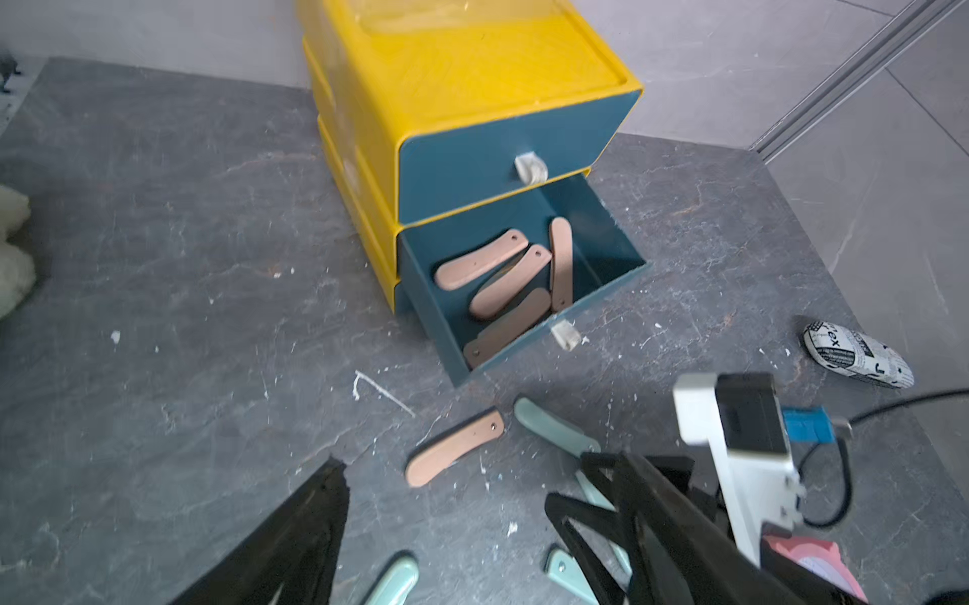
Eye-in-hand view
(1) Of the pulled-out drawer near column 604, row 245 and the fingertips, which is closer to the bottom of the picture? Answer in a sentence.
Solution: The fingertips are closer to the bottom edge than the pulled-out drawer near column 604, row 245.
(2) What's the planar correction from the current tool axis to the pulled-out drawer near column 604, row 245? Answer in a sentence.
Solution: Aligning the claw with the pulled-out drawer near column 604, row 245 in gripper coordinates takes 0.114 m to the right and 0.021 m down.
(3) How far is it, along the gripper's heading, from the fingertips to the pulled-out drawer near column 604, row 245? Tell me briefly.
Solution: Estimated 0.240 m.
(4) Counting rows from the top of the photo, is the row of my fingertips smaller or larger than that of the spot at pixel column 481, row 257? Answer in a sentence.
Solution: The row number is larger for the fingertips.
